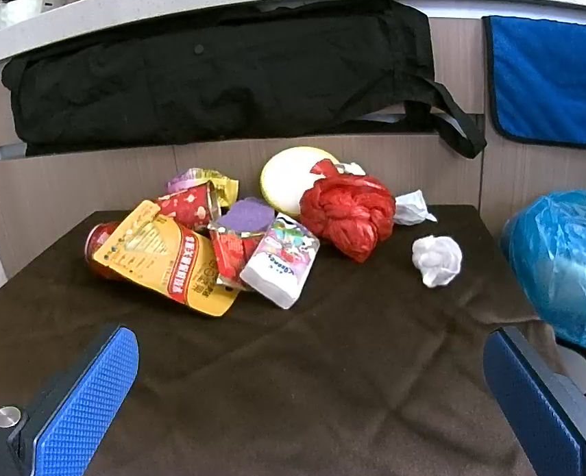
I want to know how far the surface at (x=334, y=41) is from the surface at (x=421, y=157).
Approx. 19.4 cm
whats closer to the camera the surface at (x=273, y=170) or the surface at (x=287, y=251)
The surface at (x=287, y=251)
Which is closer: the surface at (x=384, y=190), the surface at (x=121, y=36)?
The surface at (x=384, y=190)
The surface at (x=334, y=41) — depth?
Approx. 48.8 cm
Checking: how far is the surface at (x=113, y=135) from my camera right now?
Approx. 58.5 cm
